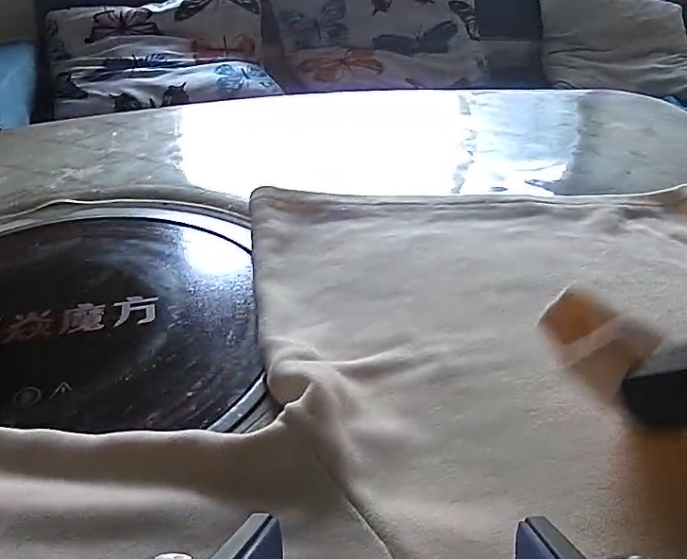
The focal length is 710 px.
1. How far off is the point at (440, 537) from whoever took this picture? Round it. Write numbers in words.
Eighteen centimetres
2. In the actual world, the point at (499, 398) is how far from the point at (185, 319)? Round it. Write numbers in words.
Fourteen centimetres
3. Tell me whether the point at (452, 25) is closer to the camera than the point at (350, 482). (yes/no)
No
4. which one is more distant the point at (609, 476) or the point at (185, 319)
The point at (185, 319)
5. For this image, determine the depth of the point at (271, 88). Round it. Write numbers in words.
One hundred seventy-three centimetres
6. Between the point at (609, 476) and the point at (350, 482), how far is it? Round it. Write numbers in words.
Eight centimetres
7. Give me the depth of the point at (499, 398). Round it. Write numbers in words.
Twenty-four centimetres
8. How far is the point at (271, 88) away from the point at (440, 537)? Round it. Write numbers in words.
One hundred sixty-six centimetres
